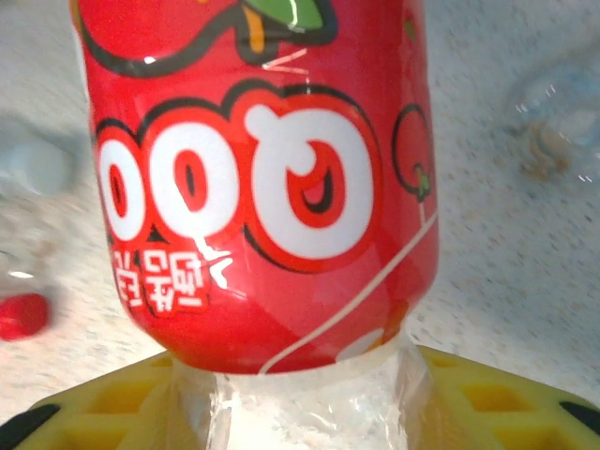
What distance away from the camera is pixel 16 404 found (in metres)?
0.248

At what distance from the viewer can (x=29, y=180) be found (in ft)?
0.773

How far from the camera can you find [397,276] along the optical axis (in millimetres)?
60

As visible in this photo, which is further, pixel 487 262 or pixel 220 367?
pixel 487 262

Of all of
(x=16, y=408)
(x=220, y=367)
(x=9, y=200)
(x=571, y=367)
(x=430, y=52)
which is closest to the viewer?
(x=220, y=367)

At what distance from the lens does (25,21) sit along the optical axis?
323 mm

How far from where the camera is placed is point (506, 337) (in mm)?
184

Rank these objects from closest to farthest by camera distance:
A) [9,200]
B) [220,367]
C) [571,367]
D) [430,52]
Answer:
[220,367] < [571,367] < [430,52] < [9,200]

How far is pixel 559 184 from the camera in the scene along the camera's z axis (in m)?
0.191

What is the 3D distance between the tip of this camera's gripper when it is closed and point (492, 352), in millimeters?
134

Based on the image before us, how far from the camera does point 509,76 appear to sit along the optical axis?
0.683 ft

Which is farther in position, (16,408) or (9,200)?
(9,200)

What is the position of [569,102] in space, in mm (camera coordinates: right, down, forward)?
(146, -69, 197)

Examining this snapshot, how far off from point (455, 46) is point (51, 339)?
12.88 inches

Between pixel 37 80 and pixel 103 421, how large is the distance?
0.349 metres

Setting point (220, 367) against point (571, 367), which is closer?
point (220, 367)

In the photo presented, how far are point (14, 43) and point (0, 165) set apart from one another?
0.165m

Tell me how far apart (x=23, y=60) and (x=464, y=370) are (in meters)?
0.403

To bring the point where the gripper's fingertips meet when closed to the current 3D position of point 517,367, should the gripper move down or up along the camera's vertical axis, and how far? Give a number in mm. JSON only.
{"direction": "down", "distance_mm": 34}

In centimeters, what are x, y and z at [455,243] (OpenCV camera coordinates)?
(8.3, 0.8, 19.8)

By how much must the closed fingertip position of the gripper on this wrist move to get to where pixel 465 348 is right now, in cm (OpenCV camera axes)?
(8.3, 2.7, 9.4)

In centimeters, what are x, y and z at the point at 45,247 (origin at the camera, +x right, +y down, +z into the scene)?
(-18.9, 1.4, 26.9)

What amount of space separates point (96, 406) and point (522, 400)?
0.074 meters

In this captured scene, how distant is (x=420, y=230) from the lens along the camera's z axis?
0.207ft

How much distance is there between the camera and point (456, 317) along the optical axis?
191mm

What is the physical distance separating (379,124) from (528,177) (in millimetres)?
179

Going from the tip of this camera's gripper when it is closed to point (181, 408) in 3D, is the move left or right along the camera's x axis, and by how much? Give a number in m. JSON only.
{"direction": "left", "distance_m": 0.023}
